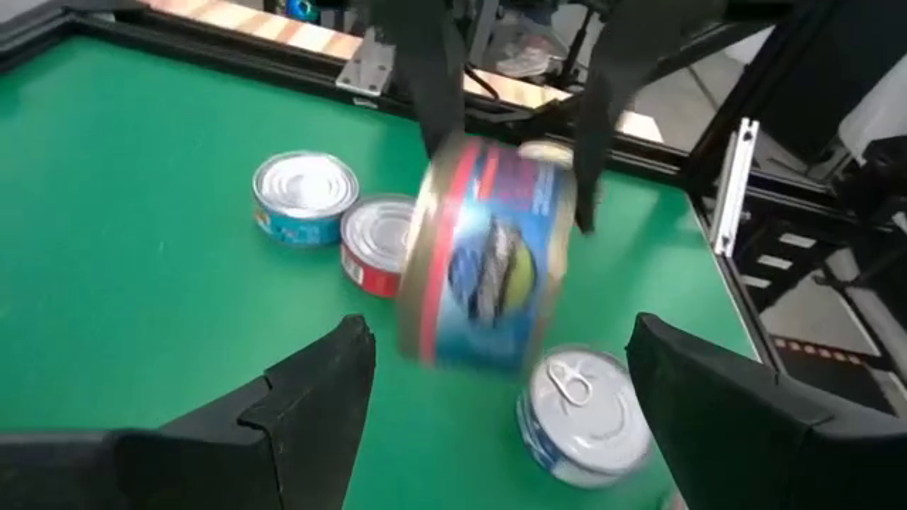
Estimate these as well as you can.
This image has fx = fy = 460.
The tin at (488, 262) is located 33 mm from the end effector's fingertips.
